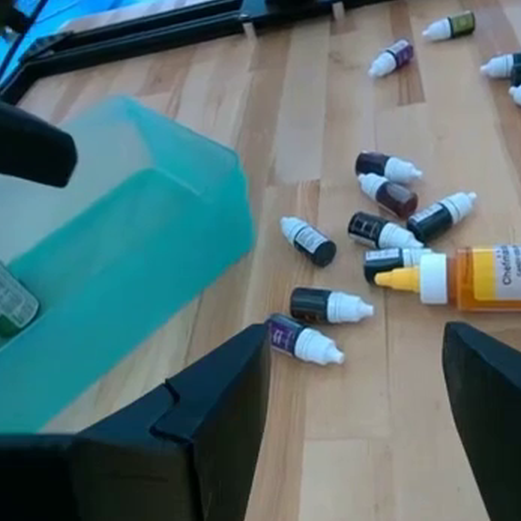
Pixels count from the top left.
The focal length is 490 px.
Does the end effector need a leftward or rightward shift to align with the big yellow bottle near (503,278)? Right
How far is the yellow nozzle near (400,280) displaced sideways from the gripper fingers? Right: 3.7 cm
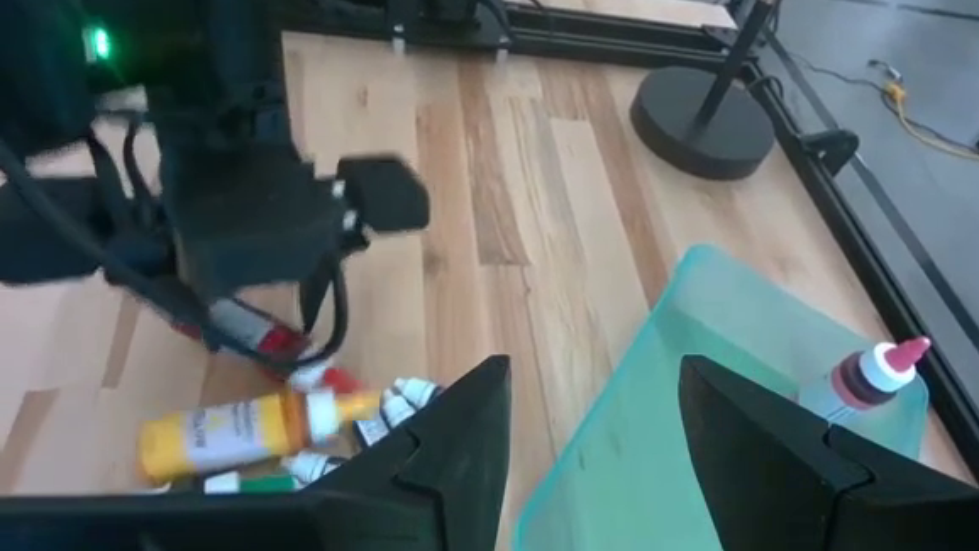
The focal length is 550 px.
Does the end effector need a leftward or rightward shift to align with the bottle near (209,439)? Left
